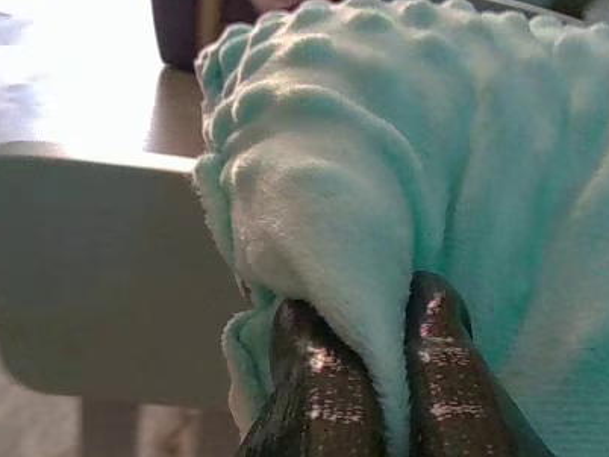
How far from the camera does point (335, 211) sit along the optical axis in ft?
0.279

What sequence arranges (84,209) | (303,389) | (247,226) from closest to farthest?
(303,389)
(247,226)
(84,209)

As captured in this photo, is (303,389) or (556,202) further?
(556,202)

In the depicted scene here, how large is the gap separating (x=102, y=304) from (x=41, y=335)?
55mm

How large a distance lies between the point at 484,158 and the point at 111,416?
0.453 meters

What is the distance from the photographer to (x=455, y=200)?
11.3cm

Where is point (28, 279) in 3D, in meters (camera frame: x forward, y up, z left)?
(0.426, -0.036, 0.191)

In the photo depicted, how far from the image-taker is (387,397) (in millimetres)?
67

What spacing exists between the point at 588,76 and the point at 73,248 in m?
0.356

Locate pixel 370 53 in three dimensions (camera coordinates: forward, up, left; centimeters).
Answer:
(13.1, 3.7, -1.4)

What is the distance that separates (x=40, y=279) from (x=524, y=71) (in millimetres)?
377

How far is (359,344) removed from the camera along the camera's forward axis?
0.071 m

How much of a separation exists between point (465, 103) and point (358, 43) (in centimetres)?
2.9

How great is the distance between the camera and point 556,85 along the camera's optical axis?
137 mm

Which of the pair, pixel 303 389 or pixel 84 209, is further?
pixel 84 209

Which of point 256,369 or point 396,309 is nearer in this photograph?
point 396,309

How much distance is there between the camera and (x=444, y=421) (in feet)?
0.204

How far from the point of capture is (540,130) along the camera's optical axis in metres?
0.126

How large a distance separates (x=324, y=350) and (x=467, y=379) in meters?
0.016

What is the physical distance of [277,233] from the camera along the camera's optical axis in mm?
86

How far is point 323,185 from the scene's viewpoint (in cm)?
8.9

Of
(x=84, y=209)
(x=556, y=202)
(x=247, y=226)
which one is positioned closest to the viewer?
(x=247, y=226)

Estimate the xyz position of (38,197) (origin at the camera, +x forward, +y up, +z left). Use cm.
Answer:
(40.0, 1.9, 17.0)
